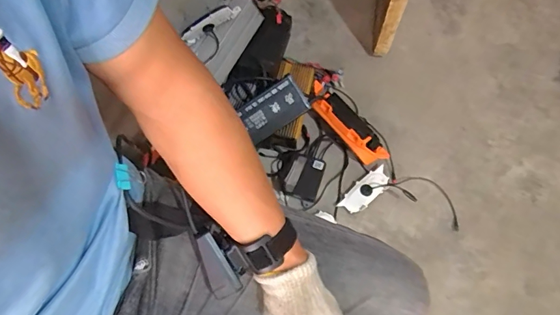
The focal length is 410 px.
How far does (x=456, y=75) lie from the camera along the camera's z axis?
1.151 m

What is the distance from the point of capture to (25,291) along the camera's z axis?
0.270m

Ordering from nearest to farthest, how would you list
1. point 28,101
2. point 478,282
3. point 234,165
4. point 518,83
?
point 28,101
point 234,165
point 478,282
point 518,83

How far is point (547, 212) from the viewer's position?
3.172ft

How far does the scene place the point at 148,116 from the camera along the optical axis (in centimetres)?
35.6

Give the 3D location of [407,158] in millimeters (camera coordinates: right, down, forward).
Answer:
(325, 2, 1034)

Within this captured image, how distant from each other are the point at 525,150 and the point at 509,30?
395 mm

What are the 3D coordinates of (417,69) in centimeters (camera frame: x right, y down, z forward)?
(39.5, -25.3, 116.5)

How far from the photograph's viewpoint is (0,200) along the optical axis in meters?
0.223

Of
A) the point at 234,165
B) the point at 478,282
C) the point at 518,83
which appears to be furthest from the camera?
the point at 518,83

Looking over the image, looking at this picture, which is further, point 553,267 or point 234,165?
point 553,267

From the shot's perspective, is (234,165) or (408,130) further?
(408,130)

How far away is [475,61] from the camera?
3.827 ft

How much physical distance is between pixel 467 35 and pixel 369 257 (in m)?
0.975

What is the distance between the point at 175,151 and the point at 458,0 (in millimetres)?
1182

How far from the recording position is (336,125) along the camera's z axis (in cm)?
101.2

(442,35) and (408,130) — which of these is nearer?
(408,130)

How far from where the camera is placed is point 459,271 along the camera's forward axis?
35.82 inches

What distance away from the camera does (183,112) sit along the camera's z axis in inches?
13.89

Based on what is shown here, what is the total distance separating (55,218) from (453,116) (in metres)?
1.047

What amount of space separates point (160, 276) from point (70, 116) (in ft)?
0.733

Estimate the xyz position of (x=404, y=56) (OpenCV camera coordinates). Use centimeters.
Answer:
(36.1, -29.5, 118.5)

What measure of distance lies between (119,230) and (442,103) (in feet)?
3.221
